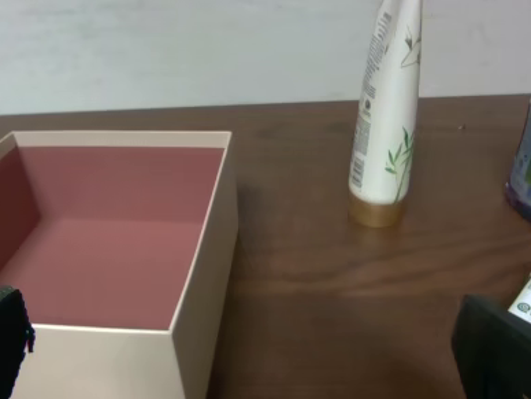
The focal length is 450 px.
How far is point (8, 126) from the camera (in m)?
0.601
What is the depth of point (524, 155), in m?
0.366
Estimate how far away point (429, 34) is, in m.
0.551
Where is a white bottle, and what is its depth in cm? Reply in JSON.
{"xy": [389, 98], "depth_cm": 31.6}
